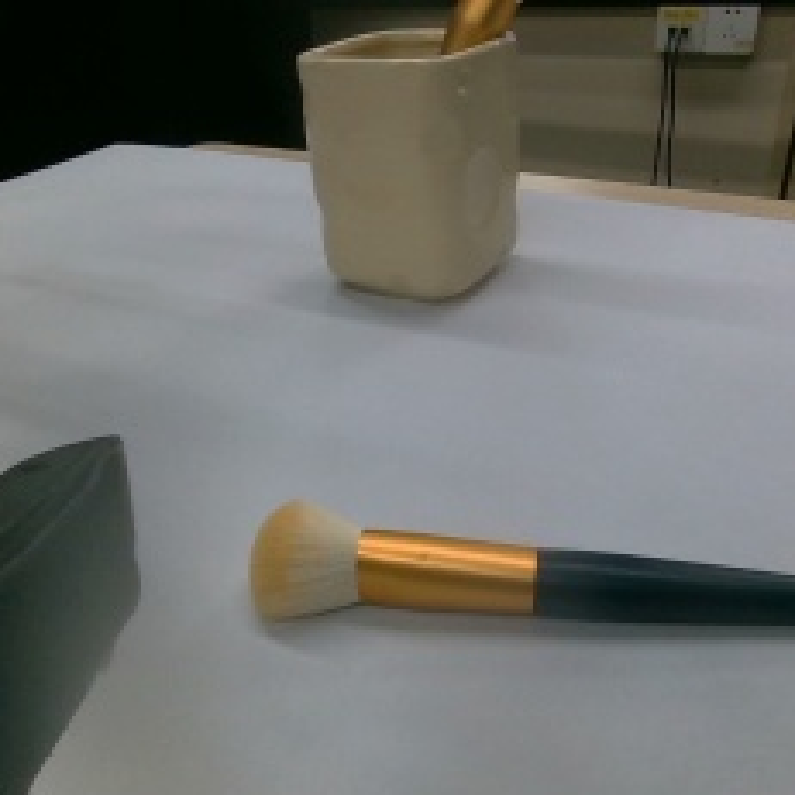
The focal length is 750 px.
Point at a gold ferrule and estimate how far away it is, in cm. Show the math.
Pixel: (425, 573)
Edges: (360, 565), (531, 584)
Apparent size = √((531 − 360)² + (584 − 565)²) = 172 px
Actual size ≈ 4.4 cm
Depth = focal length × actual size / apparent size = 750 × 4.4 / 172 = 19.2 cm
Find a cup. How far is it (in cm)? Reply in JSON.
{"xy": [407, 108], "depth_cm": 30.4}
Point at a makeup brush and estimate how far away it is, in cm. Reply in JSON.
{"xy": [328, 566], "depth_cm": 19.2}
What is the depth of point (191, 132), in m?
1.168
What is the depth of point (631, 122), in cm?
146.6
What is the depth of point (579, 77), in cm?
146.7
